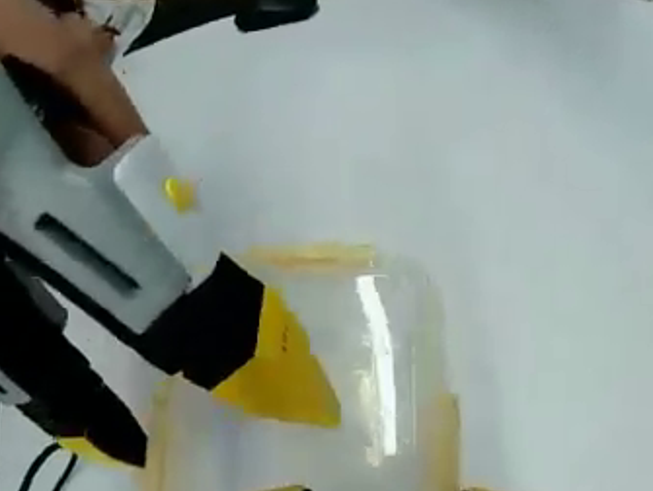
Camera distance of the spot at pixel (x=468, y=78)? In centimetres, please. 32.6 centimetres
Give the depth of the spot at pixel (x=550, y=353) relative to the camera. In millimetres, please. 194 millimetres
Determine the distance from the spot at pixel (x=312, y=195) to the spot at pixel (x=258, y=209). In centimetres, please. 3.9 centimetres
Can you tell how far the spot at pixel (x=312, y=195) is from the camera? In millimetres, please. 280 millimetres
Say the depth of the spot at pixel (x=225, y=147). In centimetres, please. 32.9 centimetres
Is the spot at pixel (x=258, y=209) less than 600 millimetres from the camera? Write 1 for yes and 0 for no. 1
